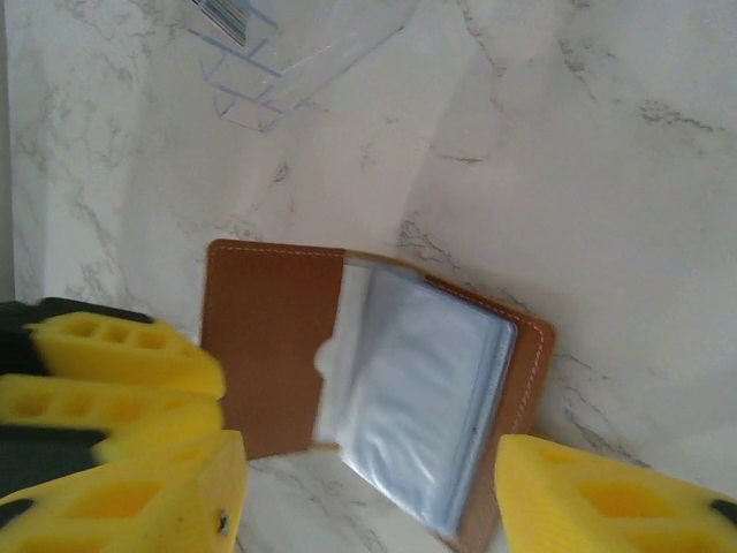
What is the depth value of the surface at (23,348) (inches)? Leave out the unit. 5.9
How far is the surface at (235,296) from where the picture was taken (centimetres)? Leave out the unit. 18.2
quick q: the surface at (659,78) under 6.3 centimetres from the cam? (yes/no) No
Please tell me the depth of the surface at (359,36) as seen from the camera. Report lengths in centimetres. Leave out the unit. 20.1
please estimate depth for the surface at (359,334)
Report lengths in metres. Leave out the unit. 0.200
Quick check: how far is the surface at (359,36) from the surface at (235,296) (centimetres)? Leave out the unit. 12.7
